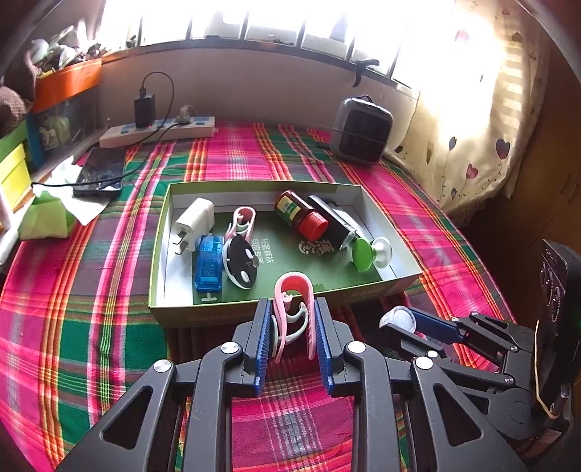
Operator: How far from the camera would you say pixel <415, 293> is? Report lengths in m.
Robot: ~0.223 meters.
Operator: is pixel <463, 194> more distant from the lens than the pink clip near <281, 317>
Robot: Yes.
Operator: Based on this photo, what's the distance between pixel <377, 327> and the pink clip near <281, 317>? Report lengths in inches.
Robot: ~4.7 inches.
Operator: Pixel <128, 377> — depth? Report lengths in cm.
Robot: ~11.1 centimeters.
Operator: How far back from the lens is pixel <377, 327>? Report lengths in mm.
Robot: ~188 millimeters.
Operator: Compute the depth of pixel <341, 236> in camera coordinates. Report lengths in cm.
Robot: ~23.1 centimeters.
